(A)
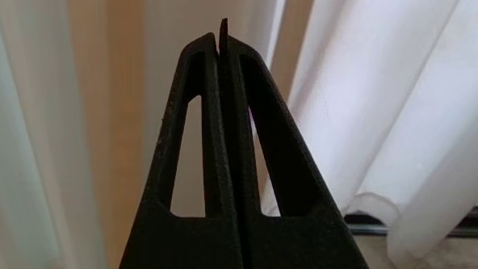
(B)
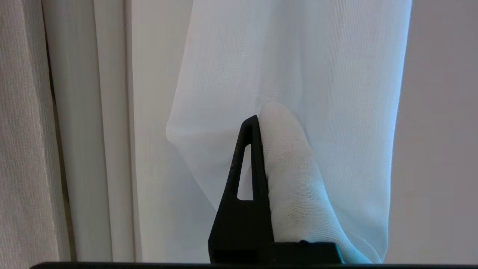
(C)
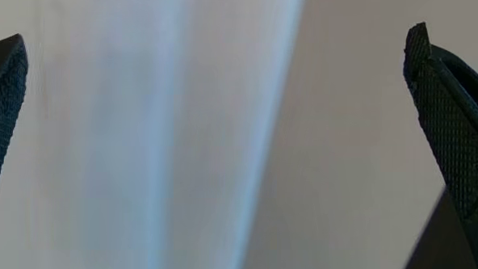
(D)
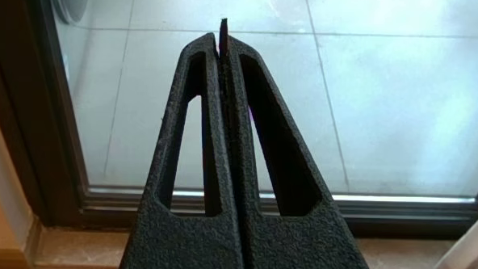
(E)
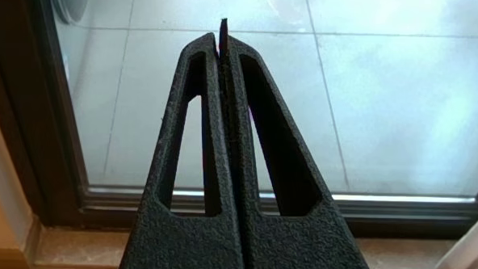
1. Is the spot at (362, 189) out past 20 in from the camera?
Yes.
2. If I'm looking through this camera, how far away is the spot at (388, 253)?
45.8 in.
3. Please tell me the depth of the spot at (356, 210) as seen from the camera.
45.6 in.
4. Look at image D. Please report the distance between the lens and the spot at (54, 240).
43.3 in.
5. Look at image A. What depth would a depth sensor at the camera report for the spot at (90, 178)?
23.4 in.
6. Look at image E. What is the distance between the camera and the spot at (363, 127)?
39.5 in.
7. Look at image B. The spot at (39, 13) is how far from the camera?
6.8 in.
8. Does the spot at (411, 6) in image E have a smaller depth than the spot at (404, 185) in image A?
Yes.
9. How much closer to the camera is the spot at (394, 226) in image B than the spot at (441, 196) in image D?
38.7 in.
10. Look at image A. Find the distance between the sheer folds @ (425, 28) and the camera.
28.5 in.
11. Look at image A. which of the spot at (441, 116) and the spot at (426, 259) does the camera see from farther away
The spot at (426, 259).
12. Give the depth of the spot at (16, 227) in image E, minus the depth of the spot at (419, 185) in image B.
30.5 in.
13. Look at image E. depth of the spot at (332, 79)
35.5 in.
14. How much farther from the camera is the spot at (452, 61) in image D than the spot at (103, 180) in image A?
10.9 in.
